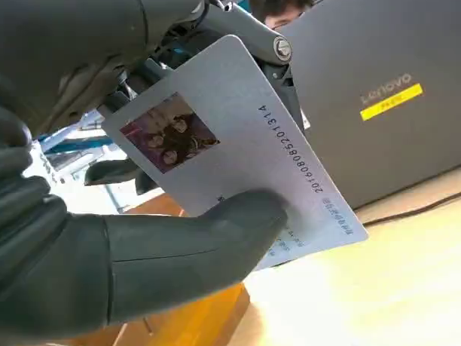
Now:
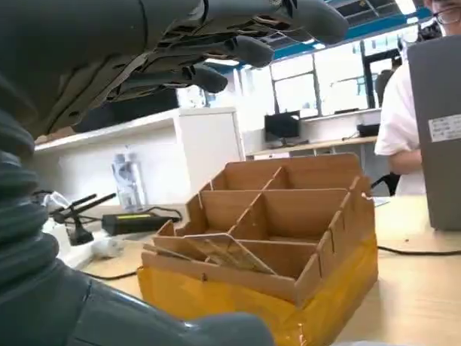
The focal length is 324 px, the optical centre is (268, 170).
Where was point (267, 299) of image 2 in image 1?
out of view
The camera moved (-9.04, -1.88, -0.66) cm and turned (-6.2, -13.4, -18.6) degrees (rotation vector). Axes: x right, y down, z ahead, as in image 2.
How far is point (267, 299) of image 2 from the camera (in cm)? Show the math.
Same point in image 1: out of view, so can't triangulate
Estimated depth ≈ 23.8 cm
